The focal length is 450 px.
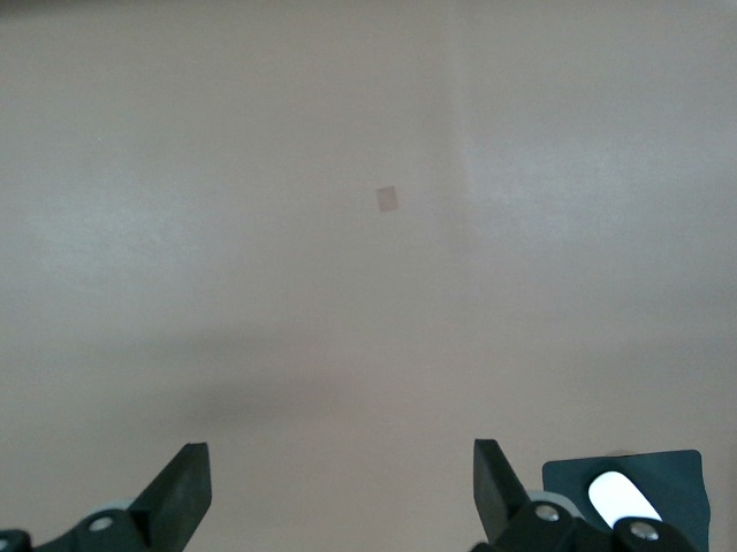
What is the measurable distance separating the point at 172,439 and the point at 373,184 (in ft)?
1.38

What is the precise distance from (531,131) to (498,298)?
211 mm

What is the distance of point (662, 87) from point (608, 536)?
2.011ft

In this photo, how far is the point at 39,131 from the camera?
55.7 centimetres

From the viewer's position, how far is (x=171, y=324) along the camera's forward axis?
571 mm

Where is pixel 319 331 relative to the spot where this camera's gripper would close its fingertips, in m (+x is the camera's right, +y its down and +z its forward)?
(-0.057, 0.002, 0.405)

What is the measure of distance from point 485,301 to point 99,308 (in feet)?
1.62

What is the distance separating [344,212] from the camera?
1.835 ft

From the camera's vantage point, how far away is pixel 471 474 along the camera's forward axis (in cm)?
57.7

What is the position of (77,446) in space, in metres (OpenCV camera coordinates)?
(-0.387, 0.218, 0.582)

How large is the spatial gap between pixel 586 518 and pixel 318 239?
0.50 m

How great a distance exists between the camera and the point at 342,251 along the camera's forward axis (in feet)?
1.85

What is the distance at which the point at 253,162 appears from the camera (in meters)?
0.56

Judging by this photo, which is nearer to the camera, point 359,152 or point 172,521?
point 172,521

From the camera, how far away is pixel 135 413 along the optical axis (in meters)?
0.58

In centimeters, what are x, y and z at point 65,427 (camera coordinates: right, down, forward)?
(-40.3, 19.2, 58.0)

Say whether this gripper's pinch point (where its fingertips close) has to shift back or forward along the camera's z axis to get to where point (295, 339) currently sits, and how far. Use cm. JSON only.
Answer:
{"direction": "forward", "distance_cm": 40.6}

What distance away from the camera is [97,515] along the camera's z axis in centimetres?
10.5

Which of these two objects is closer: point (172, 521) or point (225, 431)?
point (172, 521)

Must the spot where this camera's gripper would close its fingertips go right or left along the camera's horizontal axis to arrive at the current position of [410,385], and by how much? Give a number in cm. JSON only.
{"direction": "right", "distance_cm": 5.9}

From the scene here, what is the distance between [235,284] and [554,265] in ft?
1.32

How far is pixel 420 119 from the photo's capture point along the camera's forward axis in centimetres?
55.1

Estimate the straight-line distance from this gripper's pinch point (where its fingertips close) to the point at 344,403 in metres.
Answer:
0.42

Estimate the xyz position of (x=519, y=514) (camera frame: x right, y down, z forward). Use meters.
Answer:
(0.035, 0.056, 0.106)

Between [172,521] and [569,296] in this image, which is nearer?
[172,521]
